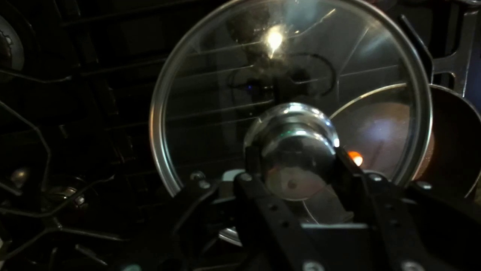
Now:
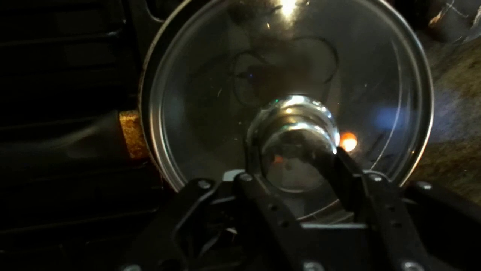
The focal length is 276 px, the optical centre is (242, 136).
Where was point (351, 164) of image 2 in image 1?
on the gripper
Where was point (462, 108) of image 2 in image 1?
out of view
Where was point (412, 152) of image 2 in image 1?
moved
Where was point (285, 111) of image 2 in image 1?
moved
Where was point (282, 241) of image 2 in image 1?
on the gripper
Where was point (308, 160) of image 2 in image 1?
moved
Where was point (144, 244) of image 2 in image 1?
on the gripper
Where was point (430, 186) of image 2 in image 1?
on the gripper
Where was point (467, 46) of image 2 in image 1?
out of view
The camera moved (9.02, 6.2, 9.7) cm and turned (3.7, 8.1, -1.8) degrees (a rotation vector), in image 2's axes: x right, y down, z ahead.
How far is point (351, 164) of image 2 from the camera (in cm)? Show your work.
Same point in image 1: it moves with the camera, so can't triangulate
Depth by eye ≈ 14.2 cm
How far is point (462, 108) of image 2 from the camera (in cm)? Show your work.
Same point in image 1: out of view, so can't triangulate
Depth by eye ≈ 35.5 cm
